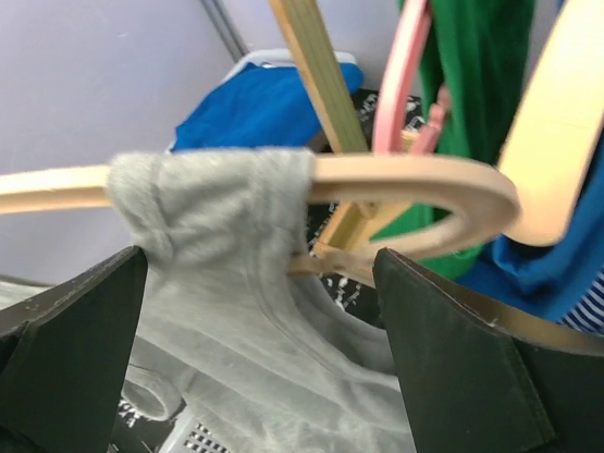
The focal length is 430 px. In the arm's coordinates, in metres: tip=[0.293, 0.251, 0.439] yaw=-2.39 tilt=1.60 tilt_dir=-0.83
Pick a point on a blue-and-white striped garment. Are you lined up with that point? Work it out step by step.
Blue-and-white striped garment: at (586, 317)
Where the gripper would land if it went straight down: (254, 258)
Offset right in the image ≈ 0.185 m
Offset up in the image ≈ 0.104 m (measured parallel to the ground, though from here the point appears below the landing spot)
Image right, in the arm's axes = (cos(yaw), sin(yaw)) = (cos(-2.39), sin(-2.39)) = (-0.731, -0.683)
Image up, in the arm's axes = (-sin(yaw), cos(yaw)) = (0.683, -0.731)
Move = offset right × image right + offset up × image up = 0.185 × (-0.731, -0.683) + 0.104 × (0.683, -0.731) = (-0.064, -0.202) m
Target = tip + move = (0.293, 0.251) + (-0.064, -0.202) = (0.229, 0.049) m
Distance to move = √((-0.064)² + (-0.202)²) = 0.212 m
Lined up (within 0.02 m)? 0.212 ≥ 0.02, so no
